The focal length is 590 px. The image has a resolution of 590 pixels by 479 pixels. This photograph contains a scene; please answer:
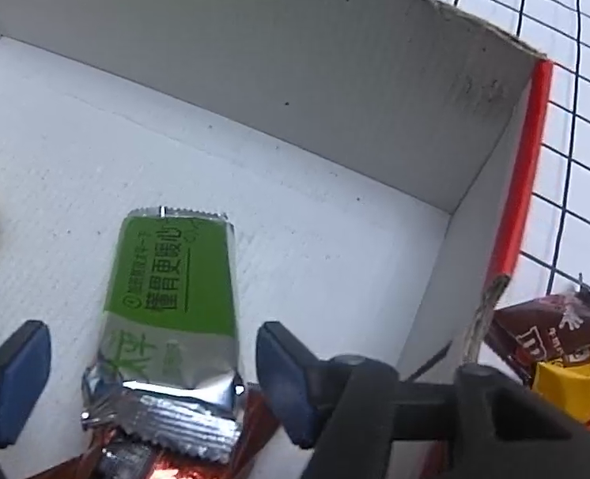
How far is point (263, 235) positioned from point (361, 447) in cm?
19.4

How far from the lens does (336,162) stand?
0.287 meters

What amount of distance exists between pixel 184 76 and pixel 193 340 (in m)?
0.150

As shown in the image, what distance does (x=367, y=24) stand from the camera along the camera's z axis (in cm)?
21.6

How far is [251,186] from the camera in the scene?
27.6 cm

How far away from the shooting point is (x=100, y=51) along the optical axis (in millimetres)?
286

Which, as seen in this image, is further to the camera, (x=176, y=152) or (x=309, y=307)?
(x=176, y=152)

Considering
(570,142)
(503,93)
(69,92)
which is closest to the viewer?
(503,93)

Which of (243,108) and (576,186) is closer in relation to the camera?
(243,108)

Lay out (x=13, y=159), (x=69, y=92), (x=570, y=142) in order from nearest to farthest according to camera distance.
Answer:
(x=13, y=159), (x=69, y=92), (x=570, y=142)

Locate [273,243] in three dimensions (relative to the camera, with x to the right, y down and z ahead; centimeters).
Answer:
(-1.0, 0.2, 26.4)

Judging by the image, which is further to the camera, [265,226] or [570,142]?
[570,142]

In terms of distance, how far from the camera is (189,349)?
0.579ft

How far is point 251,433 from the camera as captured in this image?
180 mm

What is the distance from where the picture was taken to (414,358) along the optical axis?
21.5cm

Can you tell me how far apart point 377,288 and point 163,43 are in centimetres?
15.2

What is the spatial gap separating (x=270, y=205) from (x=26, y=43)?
173mm

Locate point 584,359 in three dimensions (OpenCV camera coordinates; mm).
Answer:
(119, 49, 215)

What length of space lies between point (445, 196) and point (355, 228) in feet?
0.153

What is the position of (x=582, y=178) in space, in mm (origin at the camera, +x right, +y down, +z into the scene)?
(169, -31, 312)

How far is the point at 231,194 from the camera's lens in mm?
273

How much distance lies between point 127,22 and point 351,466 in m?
0.249

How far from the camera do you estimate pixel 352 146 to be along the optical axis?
273 millimetres
